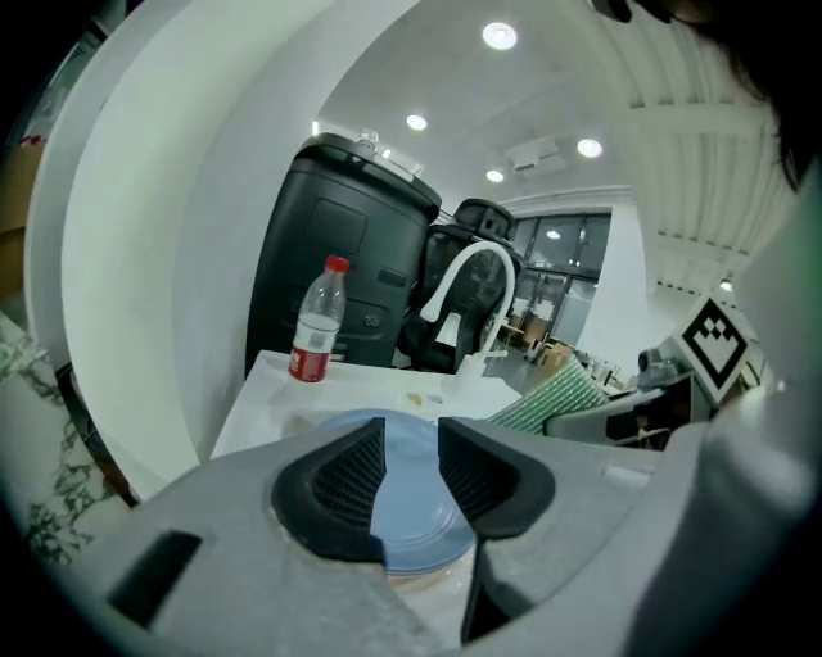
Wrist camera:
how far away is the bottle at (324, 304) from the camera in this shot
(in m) 0.259 m
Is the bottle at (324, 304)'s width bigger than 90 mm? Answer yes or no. no
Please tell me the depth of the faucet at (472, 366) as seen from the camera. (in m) 0.434 m
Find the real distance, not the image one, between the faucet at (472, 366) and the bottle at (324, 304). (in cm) 34.0 cm
